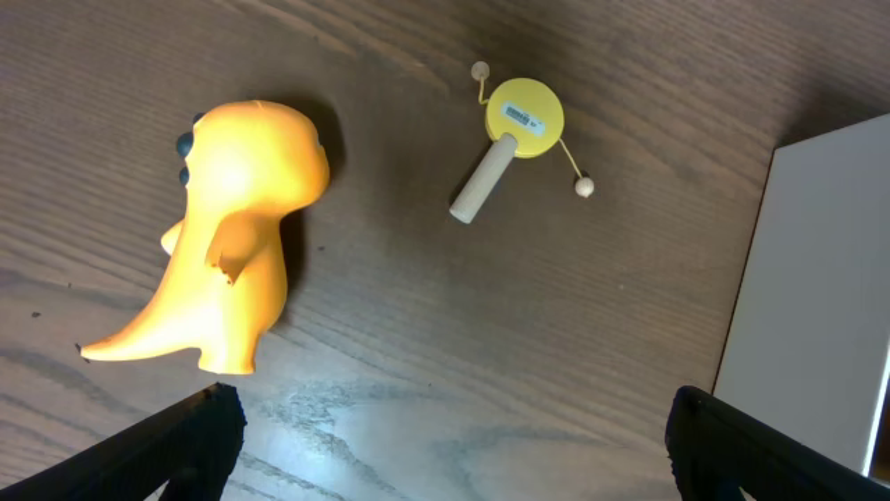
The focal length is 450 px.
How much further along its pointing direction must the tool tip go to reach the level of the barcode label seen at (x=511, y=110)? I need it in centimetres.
21.9
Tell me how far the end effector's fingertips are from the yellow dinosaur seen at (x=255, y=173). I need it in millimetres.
168
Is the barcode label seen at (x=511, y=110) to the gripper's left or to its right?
right
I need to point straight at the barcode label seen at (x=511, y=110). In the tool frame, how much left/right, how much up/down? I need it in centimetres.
3.9 to the right, then 2.7 up
